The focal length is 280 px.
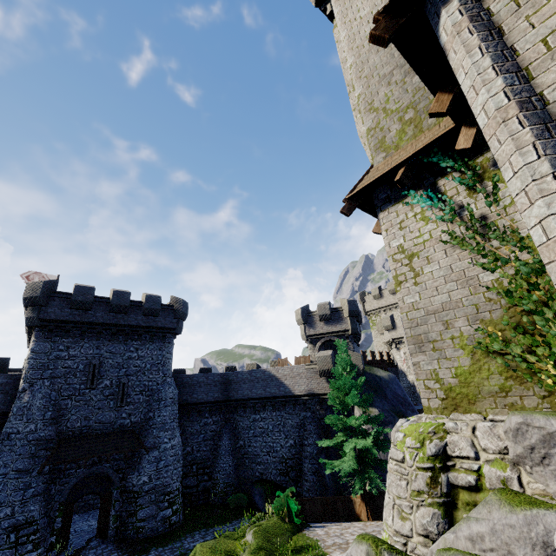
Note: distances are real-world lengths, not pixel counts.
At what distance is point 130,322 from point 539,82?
84.9 feet

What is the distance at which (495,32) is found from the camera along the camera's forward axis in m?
3.21

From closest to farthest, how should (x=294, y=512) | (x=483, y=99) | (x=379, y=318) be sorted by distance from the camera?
(x=483, y=99) → (x=294, y=512) → (x=379, y=318)

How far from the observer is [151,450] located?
2102 cm

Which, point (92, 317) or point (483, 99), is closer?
point (483, 99)

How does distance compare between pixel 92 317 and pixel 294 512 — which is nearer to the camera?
pixel 294 512

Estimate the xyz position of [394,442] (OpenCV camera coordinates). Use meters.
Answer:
(2.35, 3.31, 5.59)

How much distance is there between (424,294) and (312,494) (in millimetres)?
21912

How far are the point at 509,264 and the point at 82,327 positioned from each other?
2519 centimetres

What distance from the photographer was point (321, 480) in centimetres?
2144

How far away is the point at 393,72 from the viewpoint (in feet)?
26.7

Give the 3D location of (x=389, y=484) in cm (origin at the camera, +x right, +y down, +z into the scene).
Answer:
(216, 400, 538)

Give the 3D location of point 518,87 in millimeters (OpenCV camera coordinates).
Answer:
(2488, -1975, 2879)

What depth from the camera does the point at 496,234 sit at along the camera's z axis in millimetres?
5363

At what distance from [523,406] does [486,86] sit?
4.94 meters

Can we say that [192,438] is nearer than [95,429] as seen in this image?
No

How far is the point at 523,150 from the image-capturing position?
8.82 feet

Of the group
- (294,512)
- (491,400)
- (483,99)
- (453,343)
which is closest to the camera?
(483,99)

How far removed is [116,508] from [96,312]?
13.8 m

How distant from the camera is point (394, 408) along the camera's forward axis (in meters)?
24.2

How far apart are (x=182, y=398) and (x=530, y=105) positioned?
28733 millimetres

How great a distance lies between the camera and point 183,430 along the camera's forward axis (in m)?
25.3

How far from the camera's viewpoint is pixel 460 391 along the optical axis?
5.44 meters
